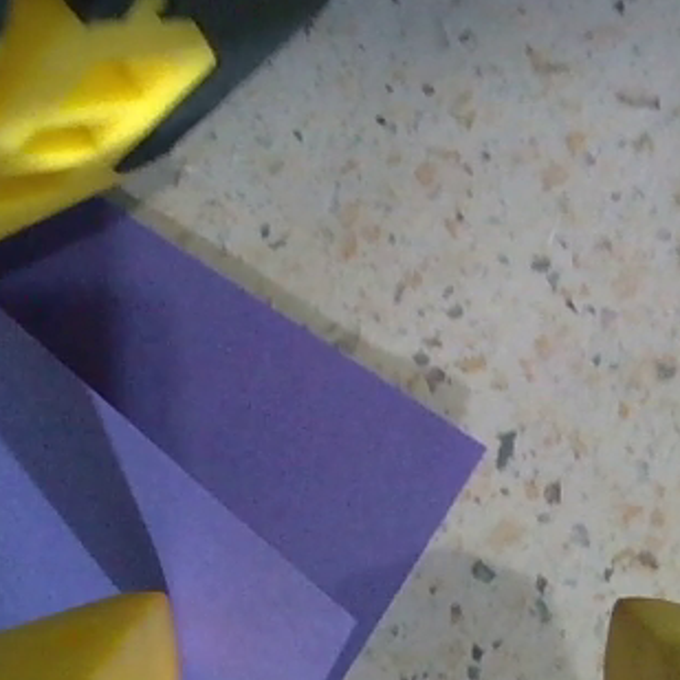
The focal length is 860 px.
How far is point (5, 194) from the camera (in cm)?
9.5
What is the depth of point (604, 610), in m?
0.120
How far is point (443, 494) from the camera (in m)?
0.125
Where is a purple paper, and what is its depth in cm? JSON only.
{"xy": [320, 456], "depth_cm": 12.8}
